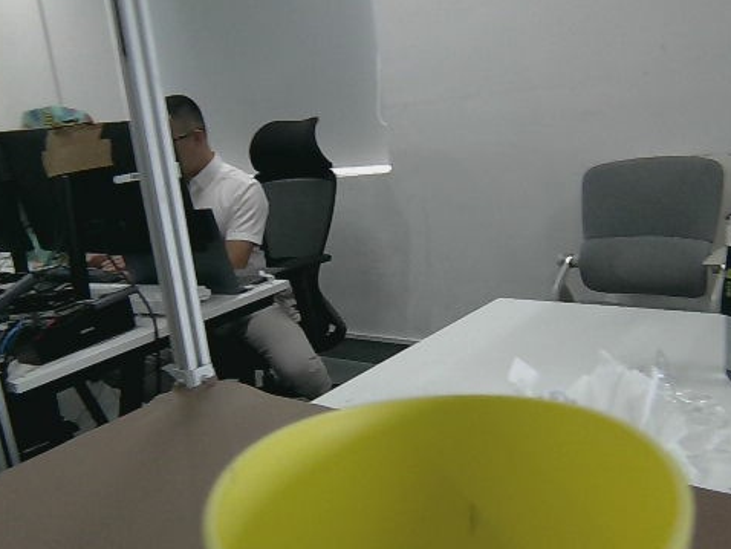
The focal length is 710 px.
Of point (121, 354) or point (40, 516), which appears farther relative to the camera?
point (121, 354)

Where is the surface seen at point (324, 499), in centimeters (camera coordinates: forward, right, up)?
(12.6, -0.7, -4.0)

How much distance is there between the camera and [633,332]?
1111 mm

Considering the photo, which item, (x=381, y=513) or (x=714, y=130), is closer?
(x=381, y=513)

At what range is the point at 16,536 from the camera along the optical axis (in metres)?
0.578

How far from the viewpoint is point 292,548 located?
12.1 centimetres

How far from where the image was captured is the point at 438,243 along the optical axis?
2885 mm

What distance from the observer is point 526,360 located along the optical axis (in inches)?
41.68

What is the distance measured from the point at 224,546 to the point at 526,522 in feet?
0.178

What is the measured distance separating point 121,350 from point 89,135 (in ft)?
1.667

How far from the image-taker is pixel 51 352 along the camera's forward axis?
4.536 ft

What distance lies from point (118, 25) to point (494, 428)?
725 millimetres

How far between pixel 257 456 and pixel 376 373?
0.978 metres

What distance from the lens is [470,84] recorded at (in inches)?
103.08

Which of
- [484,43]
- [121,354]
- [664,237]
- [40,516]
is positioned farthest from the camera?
[484,43]

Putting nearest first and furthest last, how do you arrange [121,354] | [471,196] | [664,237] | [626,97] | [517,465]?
[517,465] → [121,354] → [664,237] → [626,97] → [471,196]

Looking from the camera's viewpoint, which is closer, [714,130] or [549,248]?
[714,130]

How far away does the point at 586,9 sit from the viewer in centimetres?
230.3

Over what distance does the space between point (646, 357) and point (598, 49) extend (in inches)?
62.90

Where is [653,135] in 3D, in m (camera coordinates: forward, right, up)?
(2.268, 0.931, 0.450)

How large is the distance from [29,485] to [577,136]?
2149 millimetres

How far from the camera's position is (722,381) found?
895mm

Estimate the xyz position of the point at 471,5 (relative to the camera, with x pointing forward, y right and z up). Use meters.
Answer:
(2.538, 0.380, 0.960)
